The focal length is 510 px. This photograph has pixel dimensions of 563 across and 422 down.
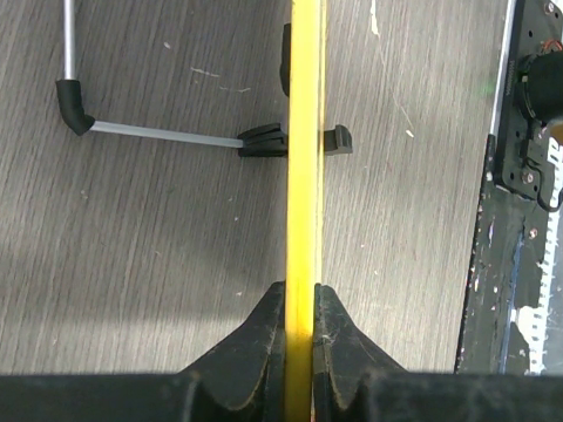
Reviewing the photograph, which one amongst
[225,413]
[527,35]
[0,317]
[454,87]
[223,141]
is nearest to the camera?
[225,413]

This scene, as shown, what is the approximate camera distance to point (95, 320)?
0.839ft

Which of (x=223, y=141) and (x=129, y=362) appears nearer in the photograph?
(x=129, y=362)

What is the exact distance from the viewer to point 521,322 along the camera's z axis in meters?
0.462

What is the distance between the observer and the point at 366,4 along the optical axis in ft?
1.205

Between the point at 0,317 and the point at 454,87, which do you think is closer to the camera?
the point at 0,317

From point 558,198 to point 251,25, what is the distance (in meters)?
0.368

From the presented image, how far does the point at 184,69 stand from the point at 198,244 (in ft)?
0.320

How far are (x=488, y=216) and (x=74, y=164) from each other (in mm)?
341

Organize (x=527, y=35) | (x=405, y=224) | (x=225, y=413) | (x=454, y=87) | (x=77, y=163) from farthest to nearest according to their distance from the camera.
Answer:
(x=527, y=35) → (x=454, y=87) → (x=405, y=224) → (x=77, y=163) → (x=225, y=413)

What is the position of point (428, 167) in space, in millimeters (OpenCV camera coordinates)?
(117, -35, 399)

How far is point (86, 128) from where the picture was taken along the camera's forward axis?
0.254 metres

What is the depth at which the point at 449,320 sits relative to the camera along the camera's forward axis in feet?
1.339

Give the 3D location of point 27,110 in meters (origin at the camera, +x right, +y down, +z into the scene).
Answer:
(-0.118, -0.047, 0.243)

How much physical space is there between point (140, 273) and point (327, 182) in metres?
0.138

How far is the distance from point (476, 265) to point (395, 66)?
7.19 inches

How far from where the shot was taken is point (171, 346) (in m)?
0.277

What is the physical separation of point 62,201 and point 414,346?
27.1cm

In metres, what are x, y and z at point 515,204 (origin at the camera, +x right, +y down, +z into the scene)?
(0.219, -0.006, 0.463)

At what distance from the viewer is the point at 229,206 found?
0.984 feet

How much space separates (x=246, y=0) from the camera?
312 mm

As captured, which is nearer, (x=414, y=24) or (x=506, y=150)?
(x=414, y=24)

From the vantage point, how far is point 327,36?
0.346m
